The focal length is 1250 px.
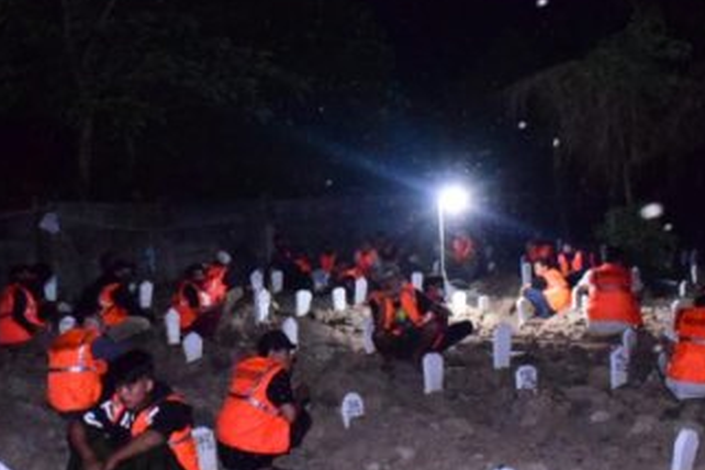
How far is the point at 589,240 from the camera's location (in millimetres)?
28329

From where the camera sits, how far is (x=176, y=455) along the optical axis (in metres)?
7.79

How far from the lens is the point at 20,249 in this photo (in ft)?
66.6

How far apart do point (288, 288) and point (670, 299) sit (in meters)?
6.21

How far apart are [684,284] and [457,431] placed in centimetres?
1301

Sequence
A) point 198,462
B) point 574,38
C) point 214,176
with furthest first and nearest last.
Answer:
point 574,38 > point 214,176 > point 198,462

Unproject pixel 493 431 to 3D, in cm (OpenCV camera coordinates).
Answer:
(117, 166, 1078)

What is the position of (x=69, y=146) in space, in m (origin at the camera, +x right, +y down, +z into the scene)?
(-5.68, -1.79, 24.75)

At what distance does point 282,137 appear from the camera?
28338mm

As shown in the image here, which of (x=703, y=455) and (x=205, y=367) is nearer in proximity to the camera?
(x=703, y=455)

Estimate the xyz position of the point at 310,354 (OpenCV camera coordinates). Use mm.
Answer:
(-491, 1389, 14551)

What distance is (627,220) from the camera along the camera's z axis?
79.8 feet

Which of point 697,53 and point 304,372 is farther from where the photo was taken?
point 697,53

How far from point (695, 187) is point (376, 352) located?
53.0 ft

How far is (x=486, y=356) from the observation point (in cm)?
1483

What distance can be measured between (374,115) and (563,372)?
1551 cm

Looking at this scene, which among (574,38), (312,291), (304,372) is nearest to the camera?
(304,372)

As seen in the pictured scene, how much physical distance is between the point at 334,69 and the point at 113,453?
19.2 m

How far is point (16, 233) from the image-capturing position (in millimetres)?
20287

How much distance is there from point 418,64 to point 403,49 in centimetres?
78

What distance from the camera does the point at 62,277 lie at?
20740mm

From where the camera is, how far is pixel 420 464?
953 cm
